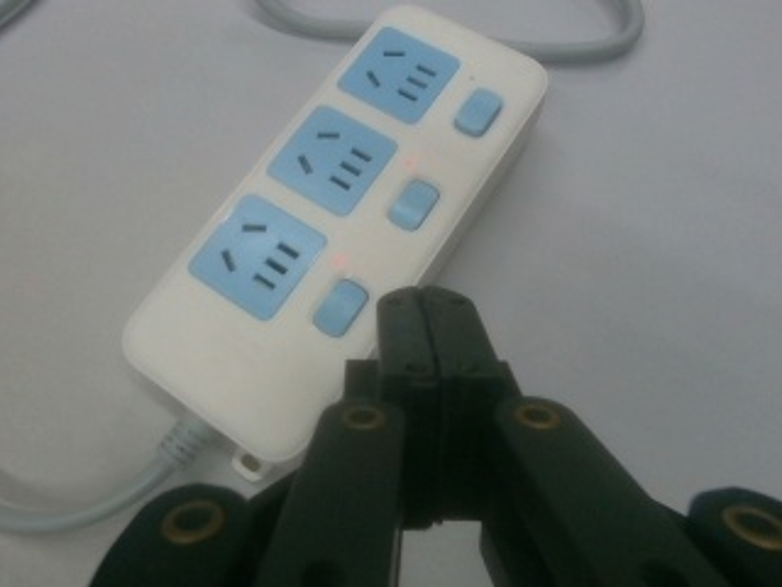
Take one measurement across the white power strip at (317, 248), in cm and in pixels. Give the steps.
True span: about 16.4 cm
Endpoints: (196, 412), (476, 35)
Apparent span = sqrt((476 - 196)^2 + (412 - 35)^2) = 470 px
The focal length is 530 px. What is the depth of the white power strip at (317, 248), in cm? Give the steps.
Depth = focal length * true span / apparent span = 530 * 16.4 / 470 = 18.5 cm
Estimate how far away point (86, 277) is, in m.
0.20
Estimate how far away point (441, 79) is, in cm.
19.1
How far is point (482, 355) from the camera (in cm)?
8.8
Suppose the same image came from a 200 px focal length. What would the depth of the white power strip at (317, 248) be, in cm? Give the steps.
Depth = focal length * true span / apparent span = 200 * 16.4 / 470 = 7.0 cm
